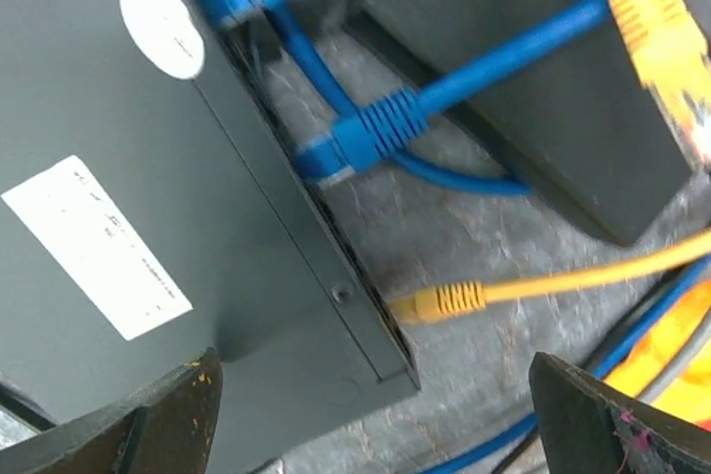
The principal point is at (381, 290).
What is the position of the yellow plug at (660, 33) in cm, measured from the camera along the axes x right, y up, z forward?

5.7, 5.3, 11.3

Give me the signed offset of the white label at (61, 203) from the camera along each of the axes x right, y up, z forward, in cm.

-7.7, 2.1, 13.2

